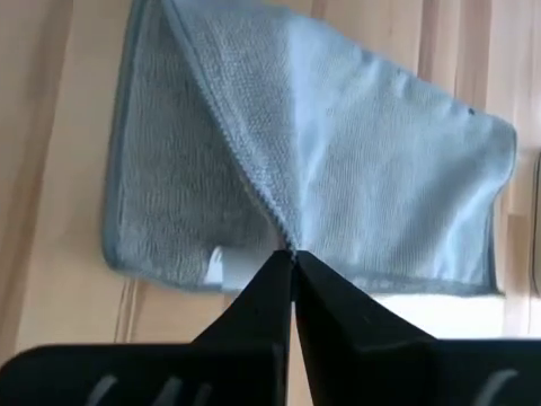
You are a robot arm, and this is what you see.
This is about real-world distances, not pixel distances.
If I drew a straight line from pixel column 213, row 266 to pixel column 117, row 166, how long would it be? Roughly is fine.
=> 0.07 m.
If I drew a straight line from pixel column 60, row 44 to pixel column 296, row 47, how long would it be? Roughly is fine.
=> 0.12 m.
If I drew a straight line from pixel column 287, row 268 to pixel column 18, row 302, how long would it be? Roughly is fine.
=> 0.12 m.
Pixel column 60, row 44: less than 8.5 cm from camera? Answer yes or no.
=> No.
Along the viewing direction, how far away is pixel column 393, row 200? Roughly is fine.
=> 0.25 m.
